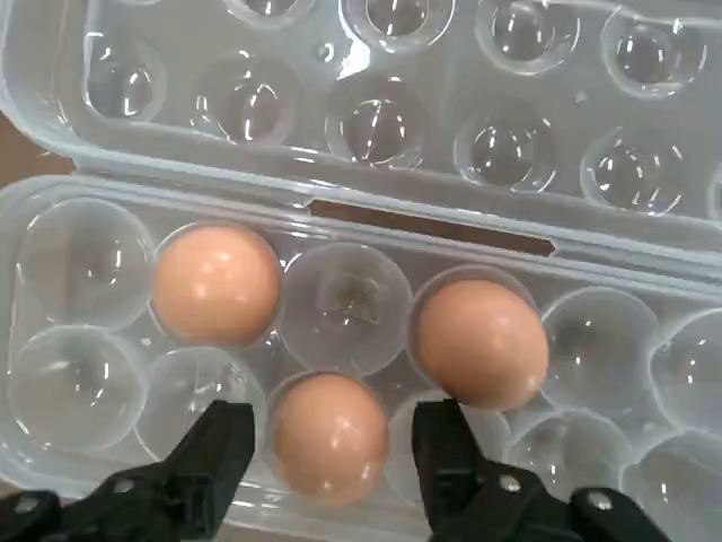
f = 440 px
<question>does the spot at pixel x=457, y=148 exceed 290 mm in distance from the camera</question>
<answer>nope</answer>
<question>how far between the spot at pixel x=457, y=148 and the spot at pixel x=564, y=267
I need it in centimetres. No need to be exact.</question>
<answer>6 cm</answer>
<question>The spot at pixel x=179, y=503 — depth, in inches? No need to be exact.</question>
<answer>4 in</answer>
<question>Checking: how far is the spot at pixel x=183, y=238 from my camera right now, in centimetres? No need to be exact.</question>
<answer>14 cm</answer>
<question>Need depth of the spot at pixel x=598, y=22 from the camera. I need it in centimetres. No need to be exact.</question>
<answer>16 cm</answer>
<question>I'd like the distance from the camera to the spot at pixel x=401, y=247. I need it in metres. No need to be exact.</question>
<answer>0.15 m</answer>
